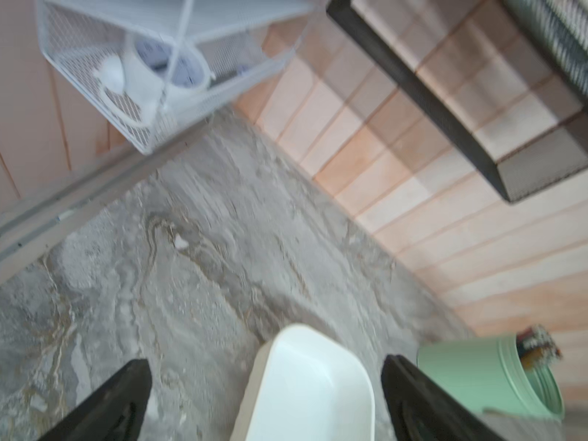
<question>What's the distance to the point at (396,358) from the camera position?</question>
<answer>About 0.093 m.</answer>
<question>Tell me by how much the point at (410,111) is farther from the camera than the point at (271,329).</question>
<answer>About 0.092 m.</answer>
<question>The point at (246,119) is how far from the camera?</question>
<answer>About 0.544 m.</answer>
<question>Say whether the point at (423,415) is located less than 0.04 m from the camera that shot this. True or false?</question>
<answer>False.</answer>
